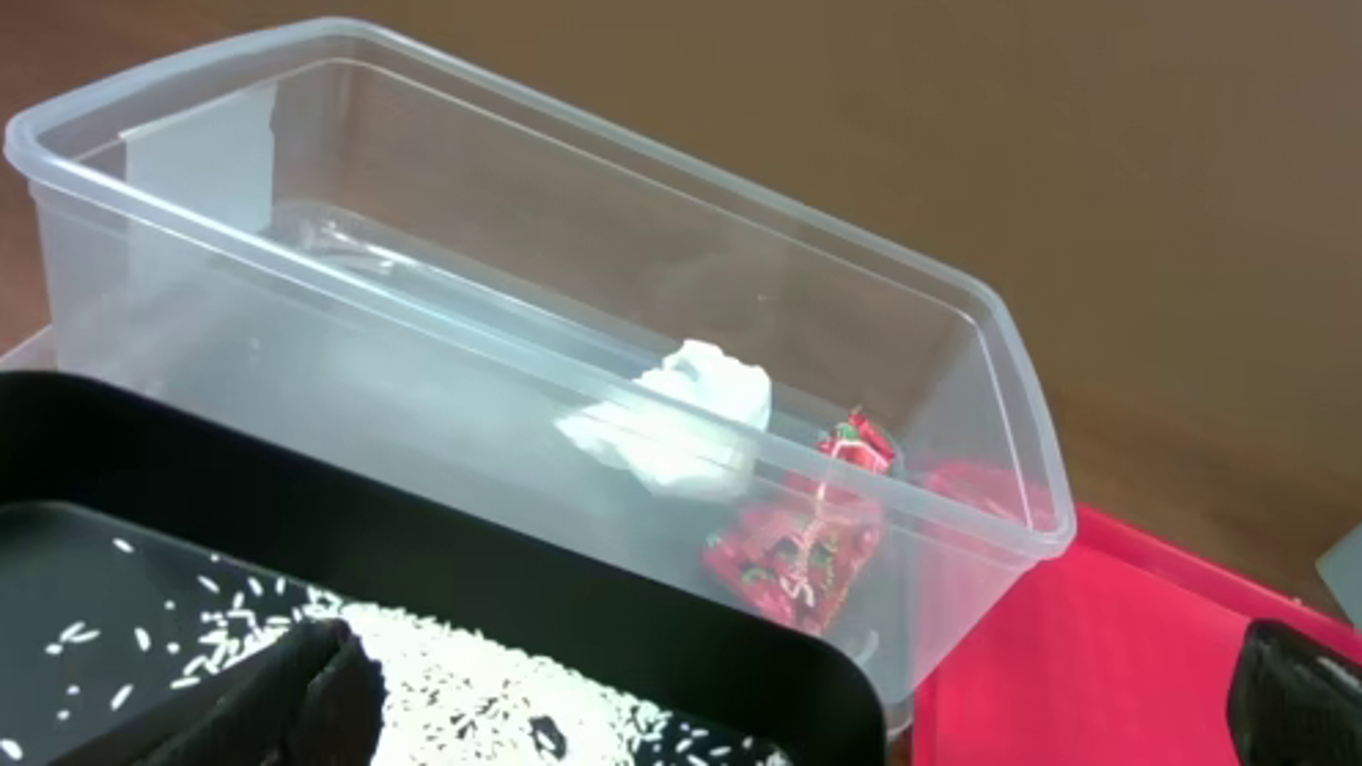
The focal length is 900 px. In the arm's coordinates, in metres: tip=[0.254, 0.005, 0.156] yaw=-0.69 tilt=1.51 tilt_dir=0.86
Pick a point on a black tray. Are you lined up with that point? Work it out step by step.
Black tray: at (70, 468)
Where the gripper would land if it went straight down: below the image
Offset right in the image ≈ -0.163 m
Offset up in the image ≈ 0.136 m
Image right, in the arm's axes = (cos(yaw), sin(yaw)) = (cos(-0.69), sin(-0.69)) = (0.771, -0.637)
Image up, in the arm's axes = (-sin(yaw), cos(yaw)) = (0.637, 0.771)
Move = offset right · image right + offset up · image up = -0.163 · (0.771, -0.637) + 0.136 · (0.637, 0.771) = (-0.039, 0.209) m
Target = tip + move = (0.254, 0.005) + (-0.039, 0.209) = (0.215, 0.214) m
Distance to move = √((-0.039)² + 0.209²) = 0.213 m
Lined up (within 0.02 m)? 0.213 ≥ 0.02, so no
